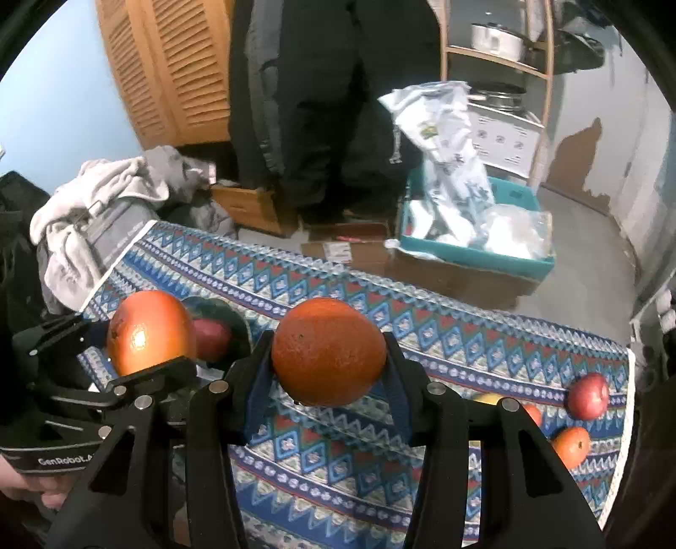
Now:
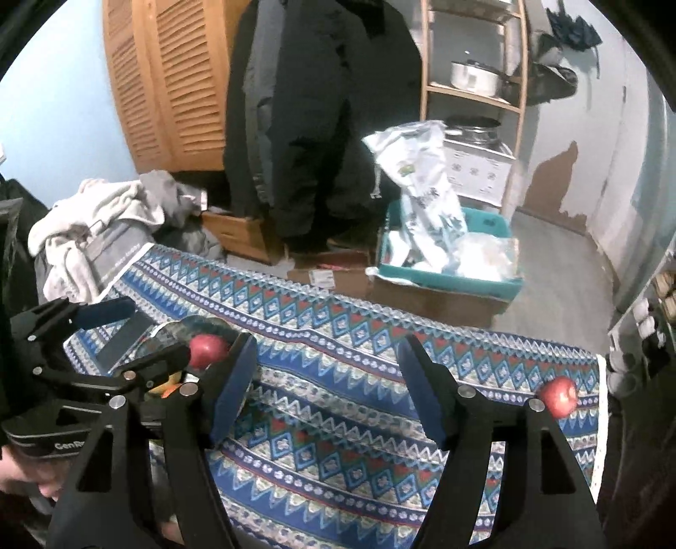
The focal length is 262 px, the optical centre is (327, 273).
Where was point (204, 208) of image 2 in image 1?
[212, 181]
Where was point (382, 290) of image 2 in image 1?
[404, 265]
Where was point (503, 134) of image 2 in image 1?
[529, 102]
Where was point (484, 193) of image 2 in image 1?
[511, 163]
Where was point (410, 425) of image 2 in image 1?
hidden
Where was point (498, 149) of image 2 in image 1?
[525, 116]
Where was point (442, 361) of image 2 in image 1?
[470, 350]
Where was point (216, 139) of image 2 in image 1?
[221, 109]
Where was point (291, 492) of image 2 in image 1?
[296, 496]
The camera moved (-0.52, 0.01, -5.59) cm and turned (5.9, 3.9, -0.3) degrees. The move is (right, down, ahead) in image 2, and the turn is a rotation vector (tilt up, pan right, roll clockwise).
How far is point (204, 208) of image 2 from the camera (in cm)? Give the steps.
In image 1: (212, 181)
Lens distortion: too large to triangulate
Depth ≈ 101.2 cm
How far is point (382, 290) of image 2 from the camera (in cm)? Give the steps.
In image 1: (404, 265)
Lens distortion: small
Without the rotation = (404, 265) rotated by (-5.9, -3.9, 0.3) degrees = (385, 292)
Shift in x = 385 − 382 = 3 px, too small to triangulate
Depth ≈ 60.7 cm
